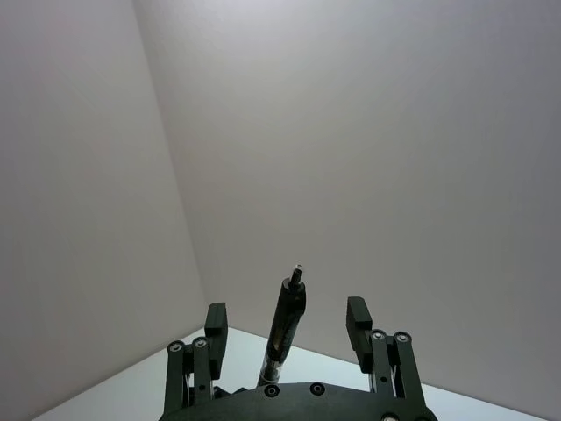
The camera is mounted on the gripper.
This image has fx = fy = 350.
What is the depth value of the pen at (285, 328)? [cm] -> 16.7 centimetres
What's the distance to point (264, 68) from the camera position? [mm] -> 639 millimetres
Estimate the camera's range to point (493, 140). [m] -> 0.418 metres
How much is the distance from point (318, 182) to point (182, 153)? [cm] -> 43.7 centimetres
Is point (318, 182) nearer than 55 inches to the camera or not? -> yes
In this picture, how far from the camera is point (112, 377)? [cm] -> 81.0 centimetres
